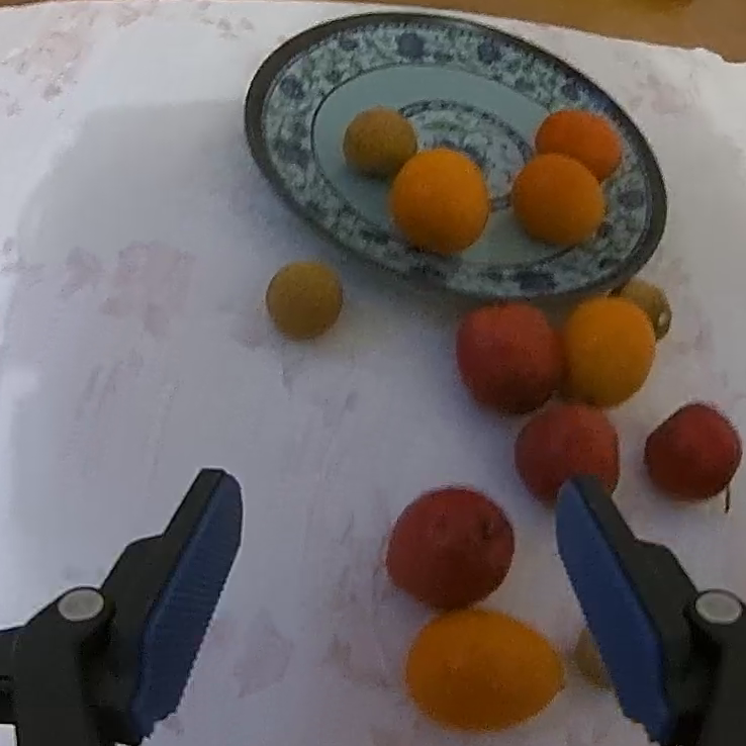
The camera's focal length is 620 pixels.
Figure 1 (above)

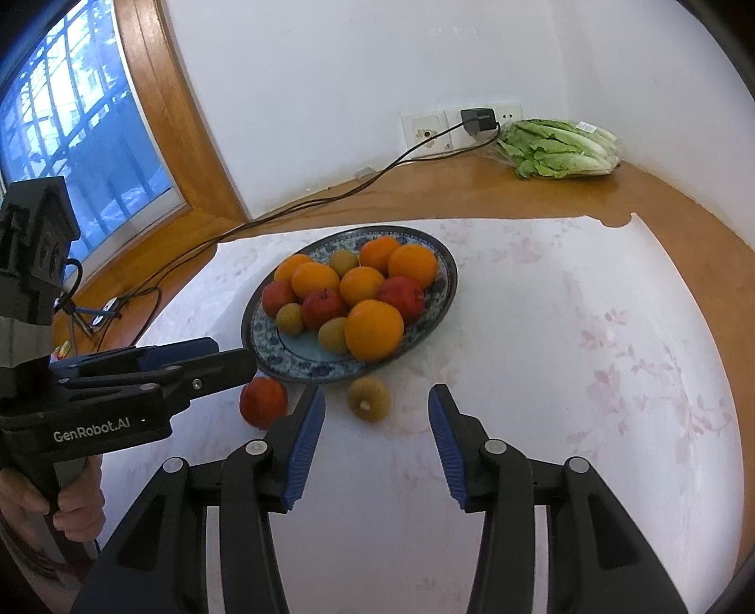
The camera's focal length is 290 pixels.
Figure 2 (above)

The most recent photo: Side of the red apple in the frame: left.
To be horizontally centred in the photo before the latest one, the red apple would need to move left.
